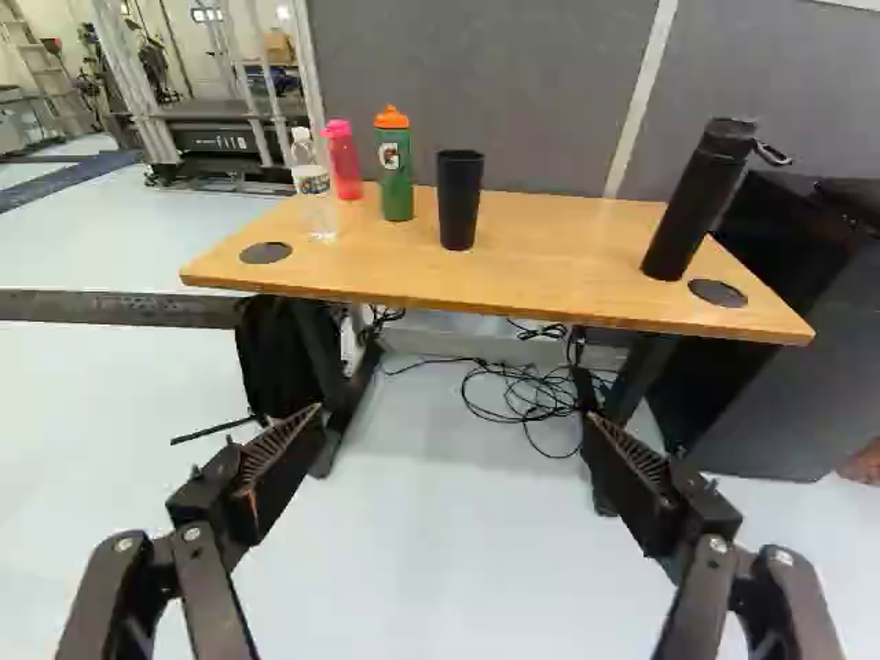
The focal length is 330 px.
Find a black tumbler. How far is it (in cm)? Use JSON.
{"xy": [459, 165], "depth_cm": 54.5}
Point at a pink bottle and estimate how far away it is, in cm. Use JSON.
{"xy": [337, 131], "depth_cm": 75.8}
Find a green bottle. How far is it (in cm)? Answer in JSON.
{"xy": [392, 124], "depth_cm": 63.3}
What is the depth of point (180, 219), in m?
2.455
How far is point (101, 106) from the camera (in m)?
4.604
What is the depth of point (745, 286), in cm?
59.4
